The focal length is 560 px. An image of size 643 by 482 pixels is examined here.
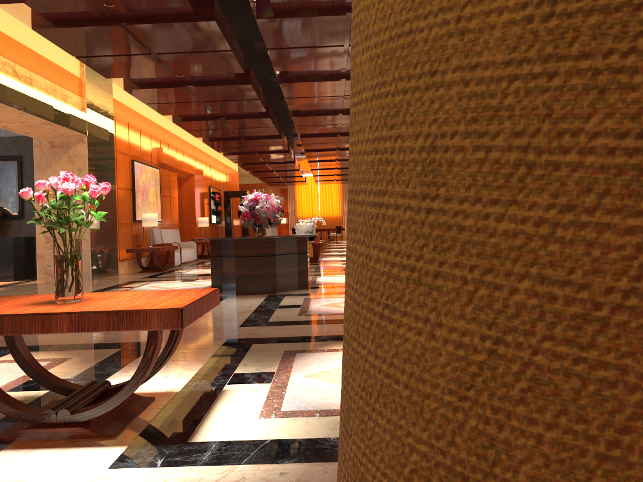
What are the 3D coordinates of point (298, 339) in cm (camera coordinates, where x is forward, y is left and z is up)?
(416, 17, -90)

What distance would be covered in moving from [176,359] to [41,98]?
22.8 feet

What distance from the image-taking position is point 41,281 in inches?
415

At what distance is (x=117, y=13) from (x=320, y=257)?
32.4 ft

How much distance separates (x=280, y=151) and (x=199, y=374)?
15130 mm

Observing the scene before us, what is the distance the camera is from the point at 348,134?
15123 mm

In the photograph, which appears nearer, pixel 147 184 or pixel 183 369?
pixel 183 369

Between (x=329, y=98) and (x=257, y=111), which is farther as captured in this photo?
(x=257, y=111)

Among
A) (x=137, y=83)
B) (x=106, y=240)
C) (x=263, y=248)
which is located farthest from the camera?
(x=106, y=240)

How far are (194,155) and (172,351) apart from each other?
56.7 ft

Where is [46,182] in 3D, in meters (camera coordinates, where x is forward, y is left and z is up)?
(2.42, 1.19, 0.16)

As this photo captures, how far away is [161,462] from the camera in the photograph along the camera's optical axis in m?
2.01

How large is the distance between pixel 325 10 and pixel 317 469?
5.62 meters

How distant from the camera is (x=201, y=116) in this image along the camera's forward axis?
12261 millimetres

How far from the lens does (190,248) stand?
15.3 metres

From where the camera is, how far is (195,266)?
44.3 ft

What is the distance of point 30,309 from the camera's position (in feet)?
7.59

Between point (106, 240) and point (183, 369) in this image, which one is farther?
point (106, 240)

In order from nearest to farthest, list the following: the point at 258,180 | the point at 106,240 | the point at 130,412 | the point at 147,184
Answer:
1. the point at 130,412
2. the point at 106,240
3. the point at 147,184
4. the point at 258,180

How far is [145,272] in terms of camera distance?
11.9 m

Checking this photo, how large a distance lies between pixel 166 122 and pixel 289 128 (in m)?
4.22

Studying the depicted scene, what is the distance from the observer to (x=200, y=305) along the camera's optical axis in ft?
8.10

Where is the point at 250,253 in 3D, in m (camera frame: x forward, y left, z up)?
(7.13, 0.91, -0.45)
